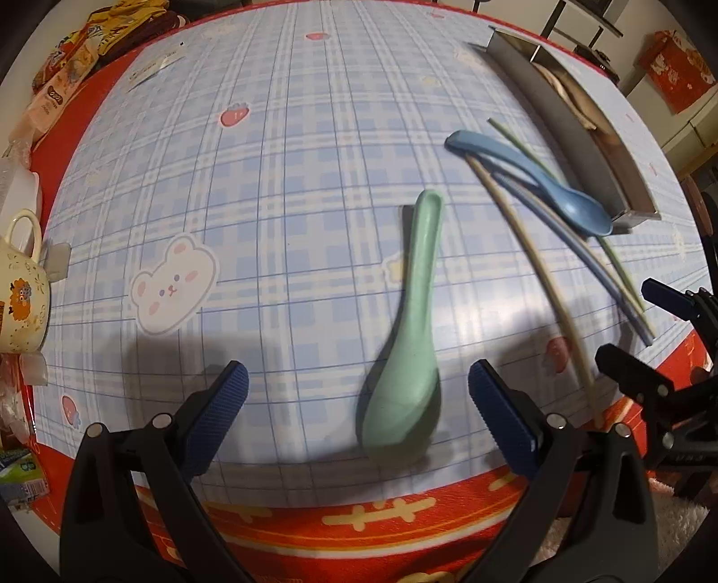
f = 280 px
Question: Along the camera's depth axis, how much farther is the spot at column 514, row 169 than the pale green plastic soup spoon at column 409, row 341? Tell me briefly.
Answer: About 1.8 in.

Question: how far away is the pale green plastic soup spoon at column 409, row 341 from the blue plaid tablecloth at column 287, row 189
Tell me briefly.
Answer: The distance is about 4.4 in.

Question: Which sits in front relative to the camera, the blue plaid tablecloth at column 287, row 189 or the spot at column 281, row 344? Tell me briefly.
Answer: the spot at column 281, row 344

Question: Which lies at a shorter distance from the camera: the spot at column 517, row 137 or the spot at column 348, row 213? Tell me briefly.
Answer: The spot at column 348, row 213 is closer.

Question: Which is closer to where the photo was taken from, the spot at column 484, row 338 or the spot at column 142, row 137? Tell me briefly.
Answer: The spot at column 484, row 338 is nearer the lens.

